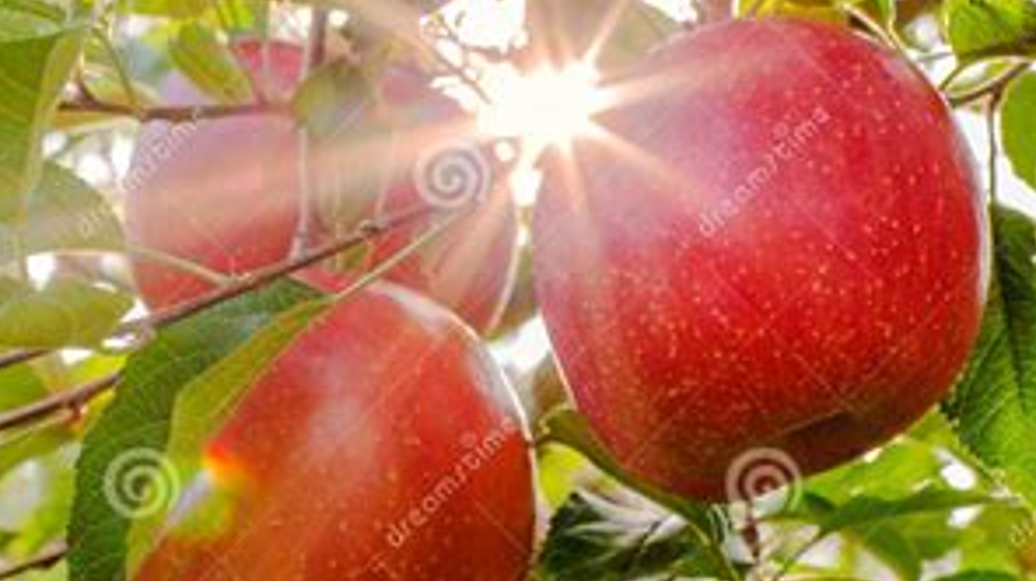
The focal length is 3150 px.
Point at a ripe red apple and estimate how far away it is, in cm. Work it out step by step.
Pixel: (761, 257)
Edge pixels: (638, 477), (880, 47)
Span in pixels = sqrt((880 - 638)^2 + (477 - 47)^2) = 493 px
Actual span ≈ 8.2 cm
Depth = focal length * actual span / span in pixels = 3150 * 8.2 / 493 = 52.4 cm
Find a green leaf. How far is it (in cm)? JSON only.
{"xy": [152, 432], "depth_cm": 54.9}
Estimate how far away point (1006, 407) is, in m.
0.577
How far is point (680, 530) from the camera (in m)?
0.604
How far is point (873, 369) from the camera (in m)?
0.522
